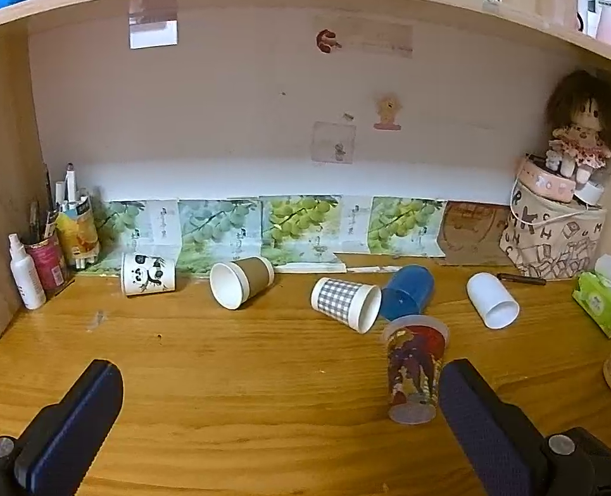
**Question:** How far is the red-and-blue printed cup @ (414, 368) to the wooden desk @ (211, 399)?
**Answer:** 9.4 inches

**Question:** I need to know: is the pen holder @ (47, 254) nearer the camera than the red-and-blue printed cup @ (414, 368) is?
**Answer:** Nope

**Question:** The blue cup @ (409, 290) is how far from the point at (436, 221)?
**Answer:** 10.2 inches

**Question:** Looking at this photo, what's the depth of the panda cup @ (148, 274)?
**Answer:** 22.1 inches

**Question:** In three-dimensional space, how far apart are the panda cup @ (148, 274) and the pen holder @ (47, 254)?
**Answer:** 7.4 inches

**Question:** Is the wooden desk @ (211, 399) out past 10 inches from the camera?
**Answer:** Yep

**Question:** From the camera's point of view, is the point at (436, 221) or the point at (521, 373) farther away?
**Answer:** The point at (436, 221)

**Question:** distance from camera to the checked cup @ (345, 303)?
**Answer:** 20.8 inches

